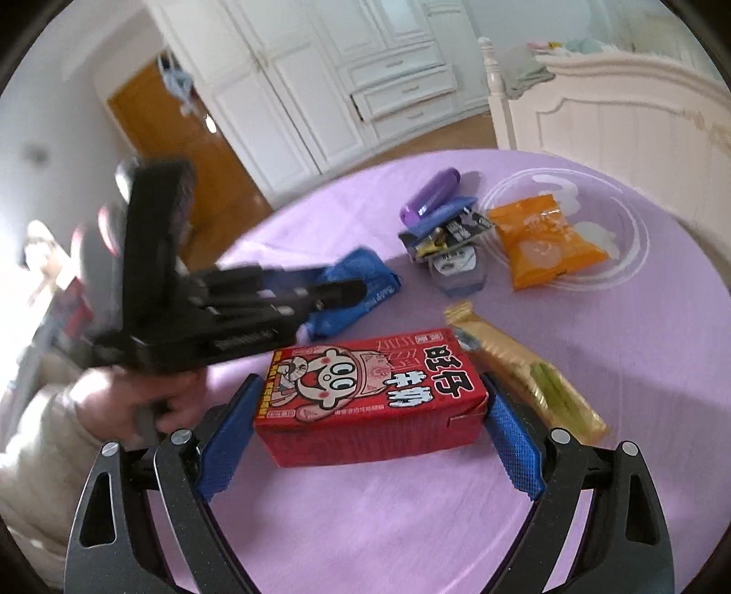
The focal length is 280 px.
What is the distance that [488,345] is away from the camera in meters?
0.137

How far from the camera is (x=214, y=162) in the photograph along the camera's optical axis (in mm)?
2463

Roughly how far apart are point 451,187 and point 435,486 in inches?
9.72

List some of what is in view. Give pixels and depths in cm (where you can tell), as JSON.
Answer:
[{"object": "gold wrapper", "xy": [526, 370], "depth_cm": 11.9}, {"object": "blue wrapper", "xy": [380, 285], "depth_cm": 20.3}, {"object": "cream bed footboard", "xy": [617, 110]}, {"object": "red carton", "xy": [370, 393], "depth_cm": 10.3}]

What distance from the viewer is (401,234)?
0.681ft

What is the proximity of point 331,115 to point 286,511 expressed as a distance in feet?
7.027

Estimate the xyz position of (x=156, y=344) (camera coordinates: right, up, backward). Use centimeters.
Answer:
(-9.7, -1.8, -10.3)

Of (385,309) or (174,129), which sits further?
(174,129)

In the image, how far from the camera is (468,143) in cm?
160.5

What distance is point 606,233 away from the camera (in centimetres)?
15.8

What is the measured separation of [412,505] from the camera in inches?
4.43

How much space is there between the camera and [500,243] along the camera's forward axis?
19.8 cm

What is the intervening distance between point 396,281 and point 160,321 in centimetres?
15.7

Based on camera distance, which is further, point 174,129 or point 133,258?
point 174,129

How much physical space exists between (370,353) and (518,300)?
0.108 m

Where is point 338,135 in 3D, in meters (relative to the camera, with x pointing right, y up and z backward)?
(-0.207, 1.233, -1.792)

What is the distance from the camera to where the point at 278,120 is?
5.167 feet
